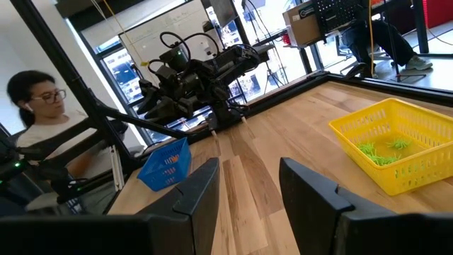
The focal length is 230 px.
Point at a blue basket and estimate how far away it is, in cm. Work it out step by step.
Location: (164, 171)
Edges: (138, 178), (190, 155)
Apparent span = √((190 − 138)² + (178 − 155)²) = 57 px
Real span ≈ 14.3 cm
Depth = focal length × real span / apparent span = 230 × 14.3 / 57 = 57.7 cm
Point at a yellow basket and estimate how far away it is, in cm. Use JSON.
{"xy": [393, 120], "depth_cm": 37.3}
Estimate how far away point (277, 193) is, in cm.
37.6
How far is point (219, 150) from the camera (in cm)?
62.6
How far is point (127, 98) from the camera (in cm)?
351.8
